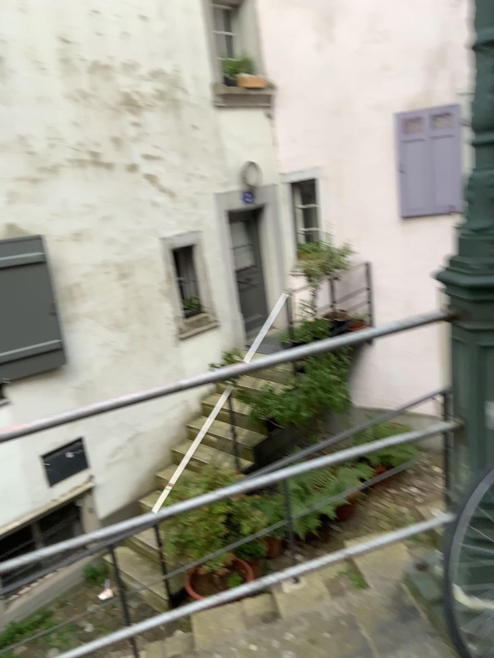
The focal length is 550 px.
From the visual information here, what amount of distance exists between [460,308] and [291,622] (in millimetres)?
1124

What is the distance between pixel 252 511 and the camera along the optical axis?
450 cm

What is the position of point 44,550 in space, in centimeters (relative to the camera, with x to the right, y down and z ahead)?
(-49, 53, 131)

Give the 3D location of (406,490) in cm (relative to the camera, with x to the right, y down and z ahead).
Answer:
(118, 122, 406)

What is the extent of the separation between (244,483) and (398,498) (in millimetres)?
2657

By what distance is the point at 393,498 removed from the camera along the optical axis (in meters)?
3.96

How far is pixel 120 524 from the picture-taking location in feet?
4.71

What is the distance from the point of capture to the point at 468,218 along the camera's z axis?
1335mm

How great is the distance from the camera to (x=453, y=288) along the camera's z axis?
4.44 ft

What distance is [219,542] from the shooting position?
165 inches

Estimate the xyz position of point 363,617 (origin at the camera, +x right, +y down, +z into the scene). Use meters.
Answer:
(0.36, 0.90, 1.69)

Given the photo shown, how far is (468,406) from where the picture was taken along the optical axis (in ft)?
4.74

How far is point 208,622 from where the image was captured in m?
3.35

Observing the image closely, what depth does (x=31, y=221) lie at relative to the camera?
4875mm

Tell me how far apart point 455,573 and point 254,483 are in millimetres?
675
